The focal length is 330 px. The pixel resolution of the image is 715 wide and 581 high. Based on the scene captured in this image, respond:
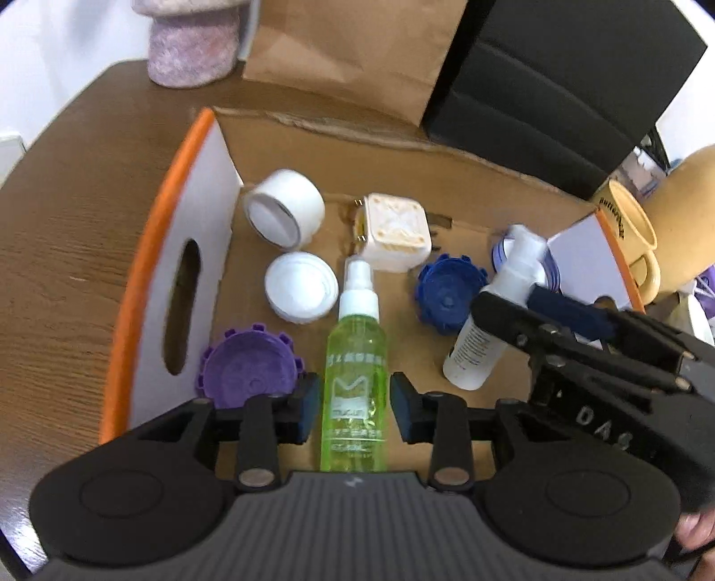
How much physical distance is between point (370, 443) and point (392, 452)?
1.82 inches

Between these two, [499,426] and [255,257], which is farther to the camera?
[255,257]

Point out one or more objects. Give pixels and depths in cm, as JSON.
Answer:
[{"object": "green spray bottle", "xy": [355, 358], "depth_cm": 15.1}, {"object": "cardboard box", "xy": [286, 134], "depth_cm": 18.6}]

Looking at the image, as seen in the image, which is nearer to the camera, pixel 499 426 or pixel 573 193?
pixel 499 426

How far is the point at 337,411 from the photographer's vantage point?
141 mm

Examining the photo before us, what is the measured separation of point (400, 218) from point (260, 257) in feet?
0.302

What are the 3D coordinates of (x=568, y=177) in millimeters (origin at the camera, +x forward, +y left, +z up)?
(344, -273, 154)

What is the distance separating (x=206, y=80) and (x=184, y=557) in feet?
1.290

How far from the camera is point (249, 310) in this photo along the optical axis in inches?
7.37

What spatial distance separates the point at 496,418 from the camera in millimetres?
89

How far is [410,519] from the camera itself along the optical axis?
0.048 meters

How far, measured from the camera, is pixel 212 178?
167 millimetres

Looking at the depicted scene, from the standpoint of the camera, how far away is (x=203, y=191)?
0.157m

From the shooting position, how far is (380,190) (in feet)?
0.760

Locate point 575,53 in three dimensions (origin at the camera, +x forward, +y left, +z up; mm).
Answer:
(208, -218, 242)

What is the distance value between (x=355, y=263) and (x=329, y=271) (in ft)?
0.056

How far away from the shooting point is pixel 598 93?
236 mm

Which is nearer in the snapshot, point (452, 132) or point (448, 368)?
point (448, 368)
